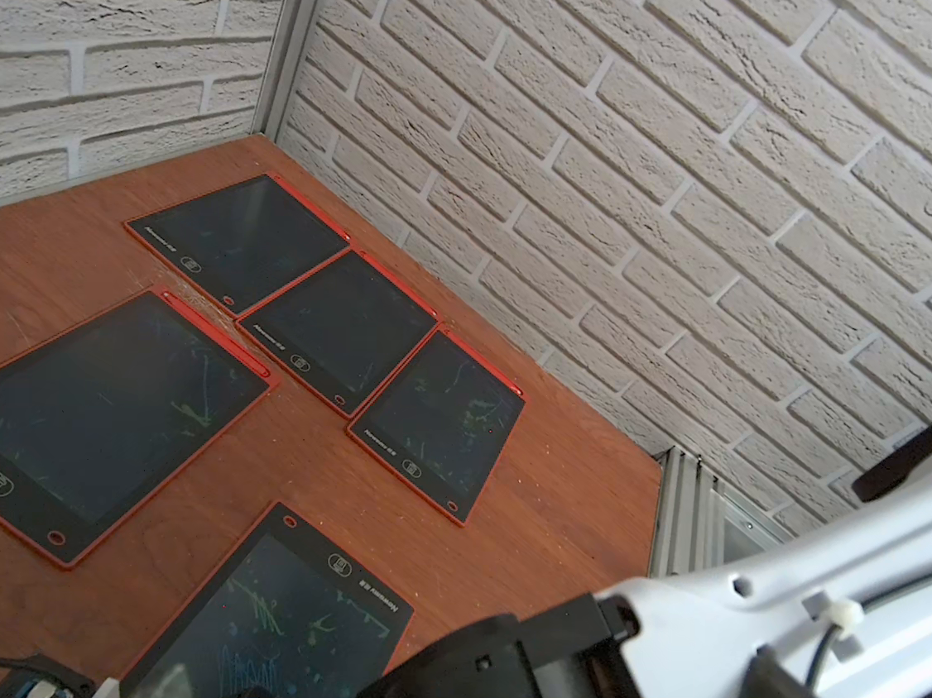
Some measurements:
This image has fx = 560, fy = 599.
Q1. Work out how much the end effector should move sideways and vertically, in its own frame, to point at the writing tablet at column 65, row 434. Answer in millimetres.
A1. 292 left / 137 down

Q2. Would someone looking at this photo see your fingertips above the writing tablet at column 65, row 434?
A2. no

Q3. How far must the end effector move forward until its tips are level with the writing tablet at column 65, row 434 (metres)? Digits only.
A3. 0.275

